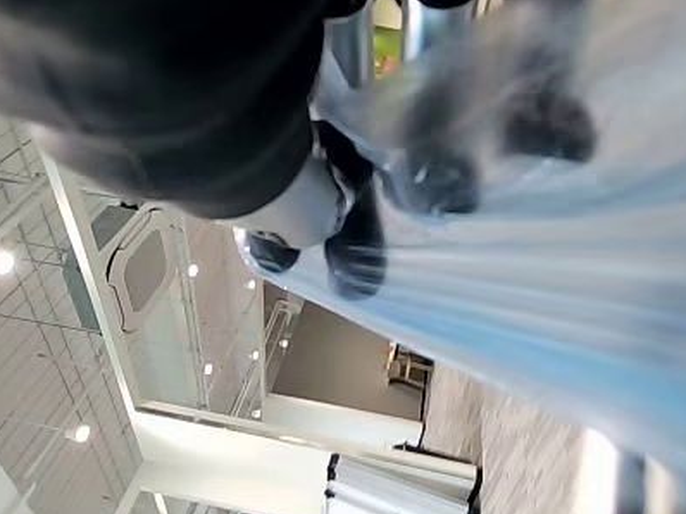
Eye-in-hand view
In camera coordinates, the point at (411, 0) has a depth of 105 millimeters.
The point at (619, 411) has a depth from the camera of 94 millimeters.
The camera sees the point at (504, 164) at a depth of 105 millimeters.
The estimated depth of the point at (493, 311) from the camera is 102 millimeters.
The distance of the point at (493, 311) from the point at (554, 369) is about 14 millimeters.
In camera coordinates, the point at (533, 216) has a depth of 105 millimeters.
